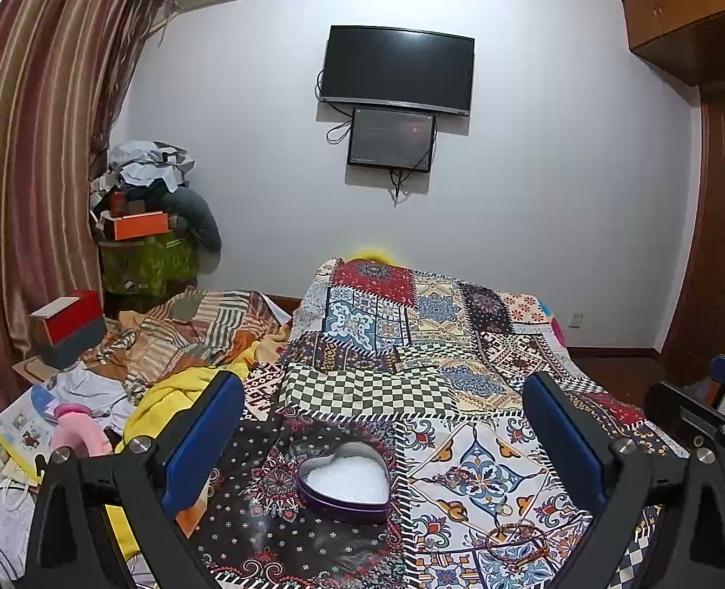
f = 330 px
[request] What depth does the camera see the spot at pixel (x=256, y=297) at?
[reply] around 1154 mm
[request] How far is it from the spot at pixel (x=248, y=106) over to the spot at pixel (x=401, y=291)?
[reply] around 1334 mm
[request] Which of these two is further from the camera: the spot at pixel (x=615, y=392), the spot at pixel (x=234, y=530)?
[reply] the spot at pixel (x=615, y=392)
